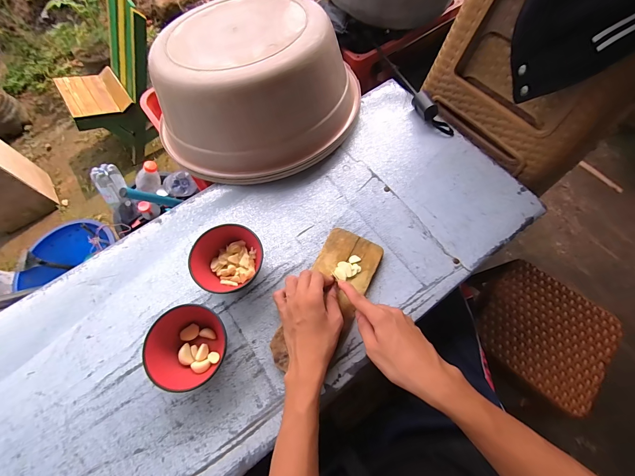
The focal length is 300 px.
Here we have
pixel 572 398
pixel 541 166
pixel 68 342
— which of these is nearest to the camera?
pixel 68 342

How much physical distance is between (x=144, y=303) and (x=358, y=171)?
431 millimetres

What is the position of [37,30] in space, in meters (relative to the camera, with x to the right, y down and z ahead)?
(-1.770, -1.315, 1.875)

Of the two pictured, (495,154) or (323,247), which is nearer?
(323,247)

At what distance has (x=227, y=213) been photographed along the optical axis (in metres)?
0.532

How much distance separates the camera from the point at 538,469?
0.947ft

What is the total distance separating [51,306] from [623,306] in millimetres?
1904

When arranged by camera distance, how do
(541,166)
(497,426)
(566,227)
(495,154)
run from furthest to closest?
(566,227)
(495,154)
(541,166)
(497,426)

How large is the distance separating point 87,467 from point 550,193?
174.6 centimetres

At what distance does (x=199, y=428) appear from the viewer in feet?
1.344

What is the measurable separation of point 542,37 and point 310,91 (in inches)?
13.24

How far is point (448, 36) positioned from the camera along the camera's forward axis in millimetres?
549

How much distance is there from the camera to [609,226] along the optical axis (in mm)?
1350

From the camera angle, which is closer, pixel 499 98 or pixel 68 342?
pixel 68 342

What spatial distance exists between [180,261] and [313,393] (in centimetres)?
30.5

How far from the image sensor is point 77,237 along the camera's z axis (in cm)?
83.1

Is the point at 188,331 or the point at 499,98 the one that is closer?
the point at 188,331

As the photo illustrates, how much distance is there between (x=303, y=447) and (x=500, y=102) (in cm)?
64.5

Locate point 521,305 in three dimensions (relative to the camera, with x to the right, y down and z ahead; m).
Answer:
(0.515, 0.170, 0.749)

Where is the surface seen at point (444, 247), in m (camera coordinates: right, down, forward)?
(0.216, 0.016, 0.503)

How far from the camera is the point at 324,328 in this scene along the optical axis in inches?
15.61

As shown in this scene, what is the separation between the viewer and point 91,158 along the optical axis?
161.0 cm

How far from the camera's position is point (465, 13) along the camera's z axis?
50.1 centimetres
